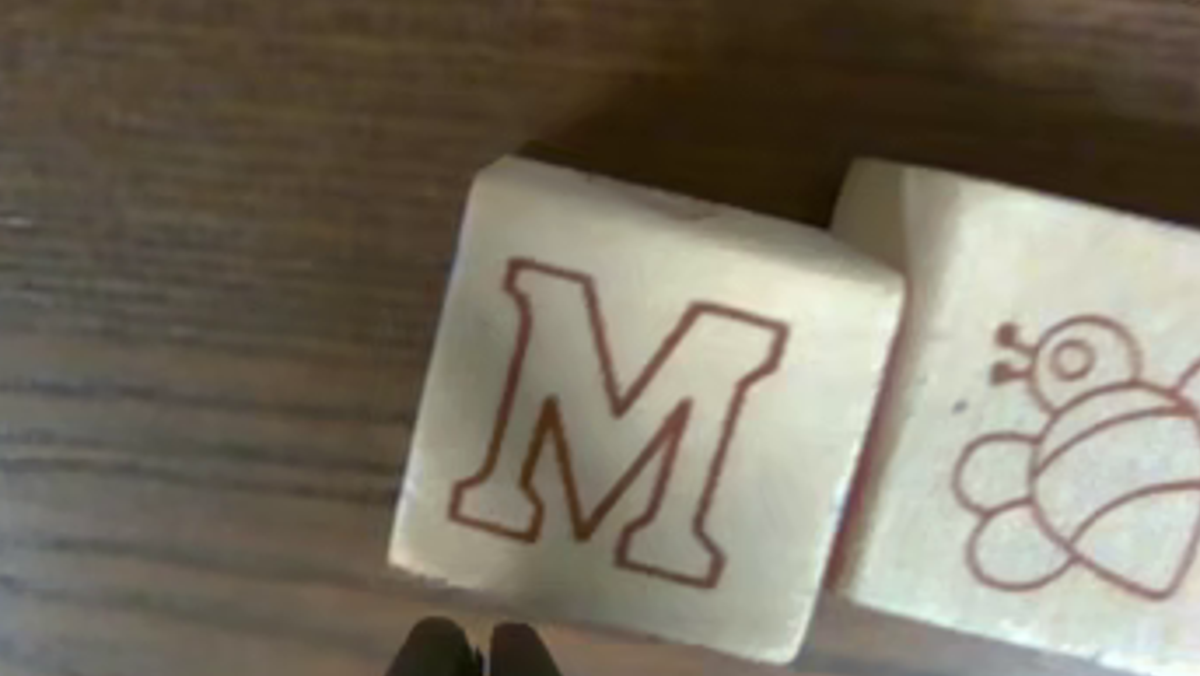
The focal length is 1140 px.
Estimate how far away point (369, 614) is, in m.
0.116
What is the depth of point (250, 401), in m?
0.114
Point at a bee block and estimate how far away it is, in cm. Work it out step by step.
Position in the image: (1128, 348)
Edges: (1020, 642), (1120, 216)
Span in the image = √((1120 − 1020)² + (642 − 216)²) = 438 px
Actual span ≈ 3.0 cm
Distance from the camera = focal length × actual span / span in the image = 1140 × 3.0 / 438 = 7.8 cm
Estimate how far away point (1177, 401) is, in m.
0.075
